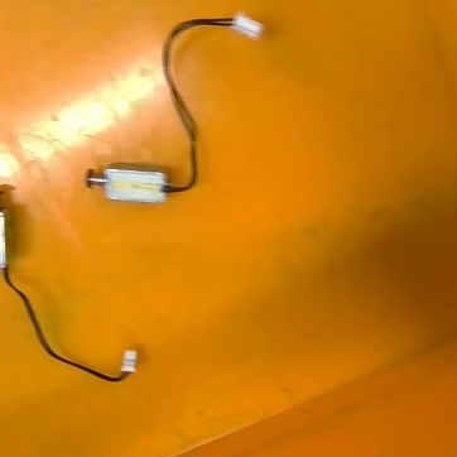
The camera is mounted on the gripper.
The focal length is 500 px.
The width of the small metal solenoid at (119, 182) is 1.2 centimetres.
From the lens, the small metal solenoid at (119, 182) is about 17.3 centimetres away.
